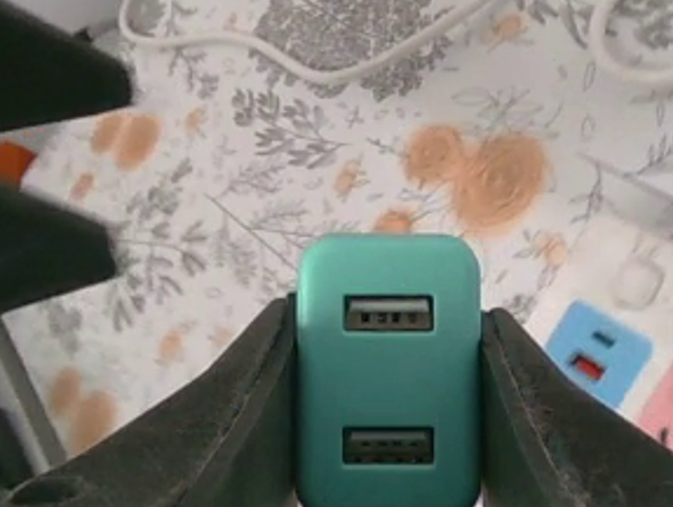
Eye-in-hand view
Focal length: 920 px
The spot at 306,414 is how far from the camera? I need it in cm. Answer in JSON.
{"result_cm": 12.7}

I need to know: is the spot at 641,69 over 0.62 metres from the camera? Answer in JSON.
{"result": false}

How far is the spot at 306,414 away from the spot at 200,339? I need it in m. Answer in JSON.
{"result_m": 0.359}

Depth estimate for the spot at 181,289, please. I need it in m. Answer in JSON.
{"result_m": 0.504}

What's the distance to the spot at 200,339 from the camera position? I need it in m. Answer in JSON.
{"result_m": 0.479}

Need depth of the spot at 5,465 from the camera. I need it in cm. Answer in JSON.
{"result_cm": 52.5}

